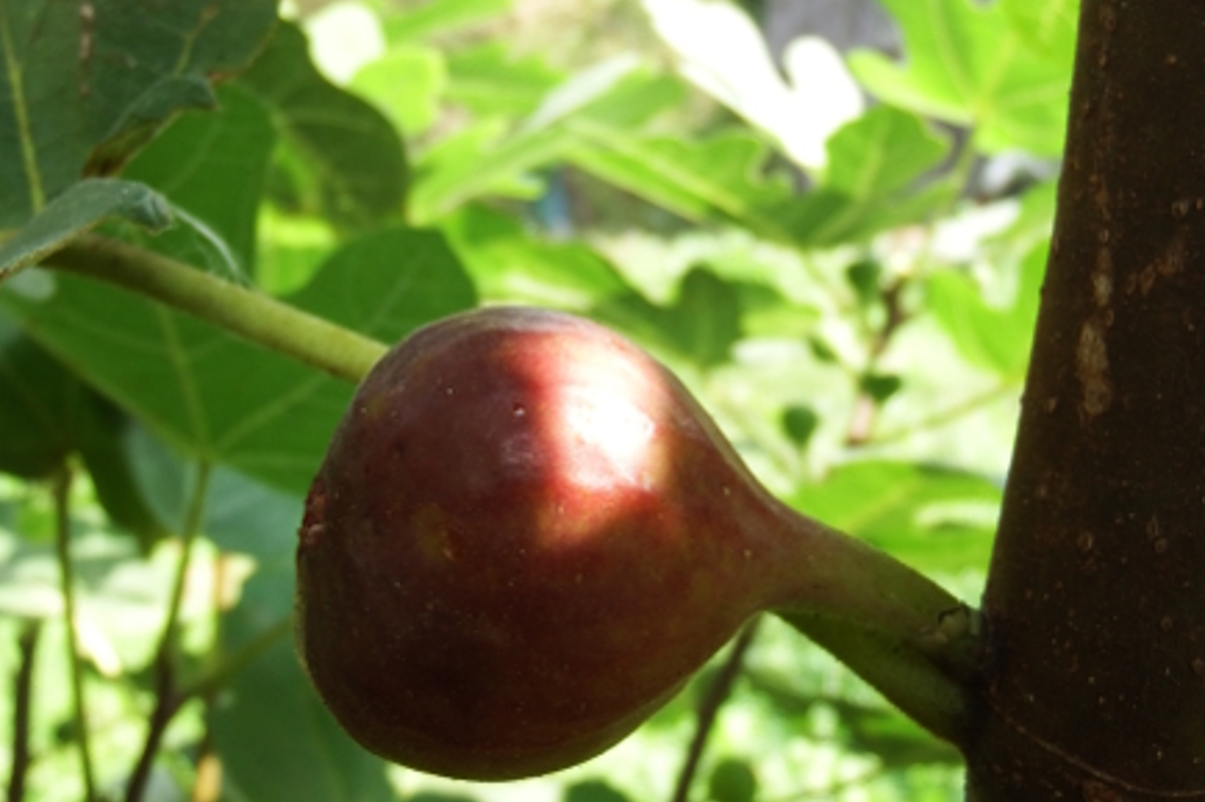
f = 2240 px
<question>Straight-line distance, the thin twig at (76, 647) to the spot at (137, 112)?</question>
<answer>around 12.9 centimeters</answer>
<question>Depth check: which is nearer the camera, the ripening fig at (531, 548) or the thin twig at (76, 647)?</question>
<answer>the ripening fig</answer>
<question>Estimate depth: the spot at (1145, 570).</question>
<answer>around 23.7 centimeters</answer>
